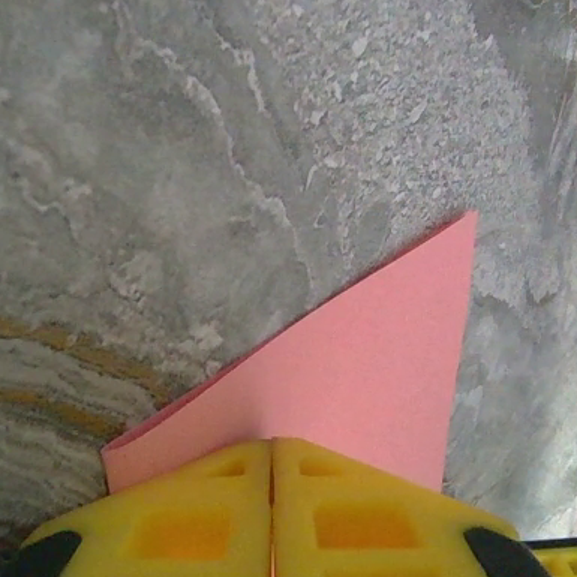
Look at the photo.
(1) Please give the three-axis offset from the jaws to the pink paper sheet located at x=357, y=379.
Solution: Right 1 in, up 0 in, forward 1 in.
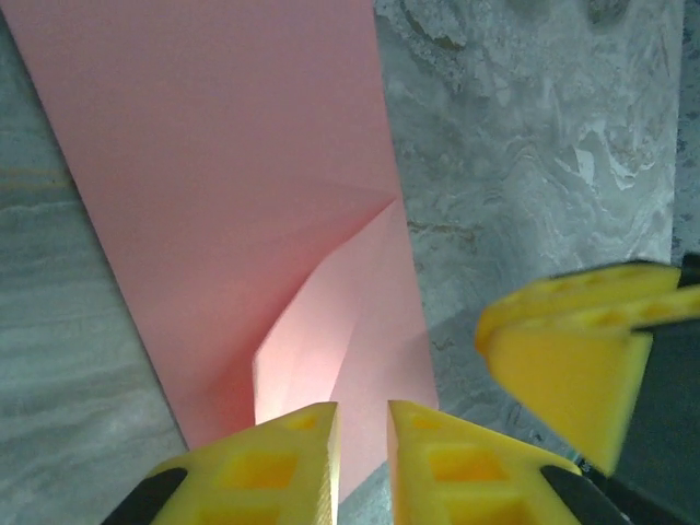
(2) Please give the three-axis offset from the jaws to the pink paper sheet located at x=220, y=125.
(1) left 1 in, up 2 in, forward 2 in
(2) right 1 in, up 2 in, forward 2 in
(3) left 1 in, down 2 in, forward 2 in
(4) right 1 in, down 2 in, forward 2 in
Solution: 1
